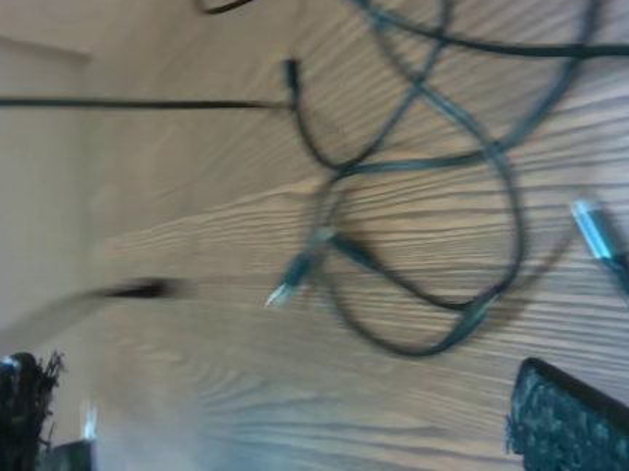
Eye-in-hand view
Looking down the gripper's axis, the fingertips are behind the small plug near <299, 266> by 25 centimetres.
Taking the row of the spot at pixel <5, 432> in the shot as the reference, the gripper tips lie above it.
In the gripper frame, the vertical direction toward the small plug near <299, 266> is down.
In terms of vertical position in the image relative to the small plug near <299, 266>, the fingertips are further down.
